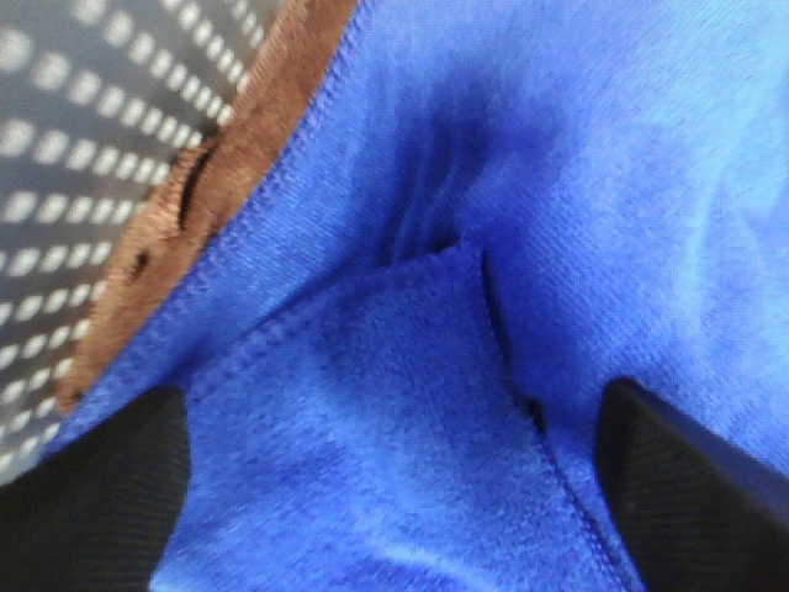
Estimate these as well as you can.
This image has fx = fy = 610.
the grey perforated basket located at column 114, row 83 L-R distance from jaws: 4.6 cm left
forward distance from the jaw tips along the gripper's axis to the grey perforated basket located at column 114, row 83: 0.5 cm
